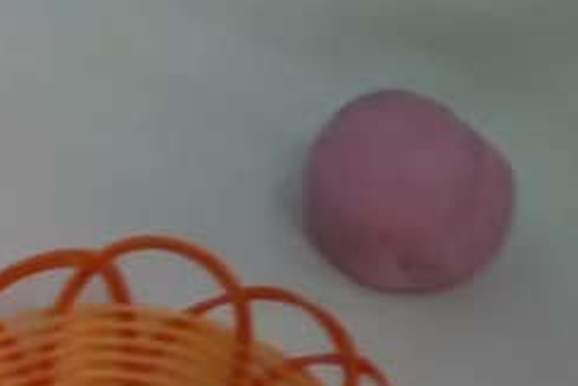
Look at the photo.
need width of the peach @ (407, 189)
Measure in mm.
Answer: 62 mm
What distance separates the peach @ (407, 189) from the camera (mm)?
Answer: 403 mm
